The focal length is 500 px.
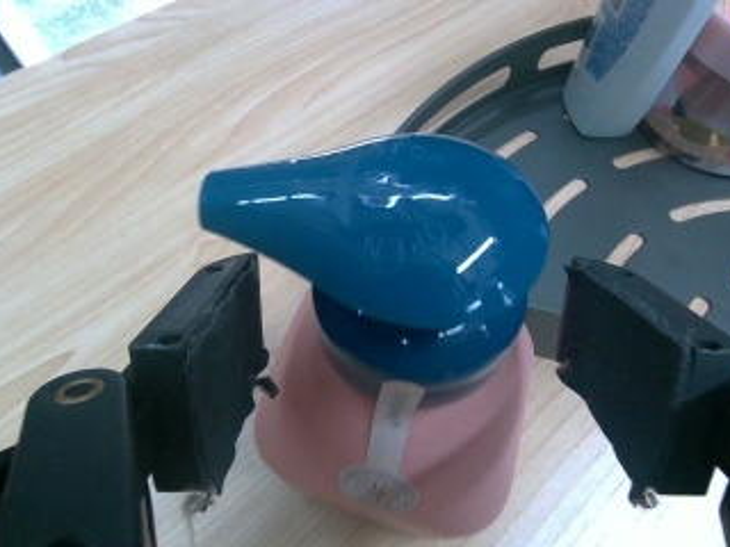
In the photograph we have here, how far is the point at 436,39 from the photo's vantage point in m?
0.318

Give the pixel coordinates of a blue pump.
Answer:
(386, 235)

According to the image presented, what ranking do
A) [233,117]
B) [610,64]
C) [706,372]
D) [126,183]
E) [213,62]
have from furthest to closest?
[213,62], [233,117], [126,183], [610,64], [706,372]

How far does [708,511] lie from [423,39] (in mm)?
289

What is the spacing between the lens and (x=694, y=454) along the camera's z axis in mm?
74

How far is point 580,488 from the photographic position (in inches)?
7.22

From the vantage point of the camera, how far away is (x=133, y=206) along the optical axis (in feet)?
0.828

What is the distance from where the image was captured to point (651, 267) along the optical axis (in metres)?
0.228

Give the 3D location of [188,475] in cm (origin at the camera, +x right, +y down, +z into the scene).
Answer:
(-2.7, 3.0, 7.5)

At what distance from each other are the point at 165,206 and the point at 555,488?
219mm

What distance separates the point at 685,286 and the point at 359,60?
0.725 feet

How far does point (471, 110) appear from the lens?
270mm

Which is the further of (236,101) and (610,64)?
(236,101)

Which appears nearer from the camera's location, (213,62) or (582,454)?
(582,454)

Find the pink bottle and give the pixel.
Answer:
[398,445]

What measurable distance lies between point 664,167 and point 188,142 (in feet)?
0.845

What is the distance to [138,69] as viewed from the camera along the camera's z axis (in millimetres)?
305

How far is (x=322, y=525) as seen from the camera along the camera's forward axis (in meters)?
0.179

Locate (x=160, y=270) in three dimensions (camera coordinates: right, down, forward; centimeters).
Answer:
(-9.6, -0.2, 23.3)
